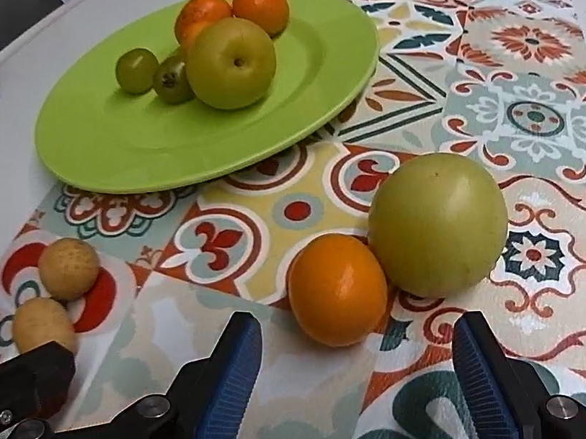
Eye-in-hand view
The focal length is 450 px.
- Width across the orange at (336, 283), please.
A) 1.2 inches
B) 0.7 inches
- A) 1.2 inches
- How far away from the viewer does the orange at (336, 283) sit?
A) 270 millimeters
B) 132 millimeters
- B) 132 millimeters
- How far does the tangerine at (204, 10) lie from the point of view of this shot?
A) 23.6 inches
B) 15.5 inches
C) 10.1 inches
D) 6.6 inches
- C) 10.1 inches
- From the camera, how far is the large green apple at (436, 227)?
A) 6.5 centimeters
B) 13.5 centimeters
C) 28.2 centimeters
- B) 13.5 centimeters
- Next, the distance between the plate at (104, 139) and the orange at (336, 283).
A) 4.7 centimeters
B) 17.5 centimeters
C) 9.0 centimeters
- B) 17.5 centimeters
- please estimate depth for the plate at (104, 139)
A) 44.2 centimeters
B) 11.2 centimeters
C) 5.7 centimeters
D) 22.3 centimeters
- D) 22.3 centimeters
